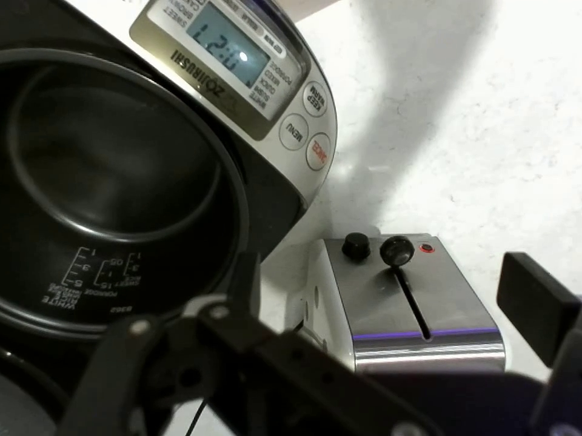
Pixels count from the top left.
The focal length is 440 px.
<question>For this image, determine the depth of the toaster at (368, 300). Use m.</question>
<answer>That's 0.397m.</answer>
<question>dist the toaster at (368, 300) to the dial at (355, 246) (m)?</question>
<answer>Approximately 0.061m.</answer>
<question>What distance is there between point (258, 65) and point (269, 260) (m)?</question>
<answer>Just about 0.302m.</answer>
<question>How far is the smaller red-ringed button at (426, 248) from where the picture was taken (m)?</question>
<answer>Approximately 0.462m.</answer>
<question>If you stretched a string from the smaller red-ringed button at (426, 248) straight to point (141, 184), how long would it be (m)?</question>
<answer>Best guess: 0.289m.</answer>
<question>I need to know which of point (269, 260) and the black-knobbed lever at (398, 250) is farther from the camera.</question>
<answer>Point (269, 260) sits farther back.</answer>
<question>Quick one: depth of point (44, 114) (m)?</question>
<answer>Depth: 0.358m.</answer>
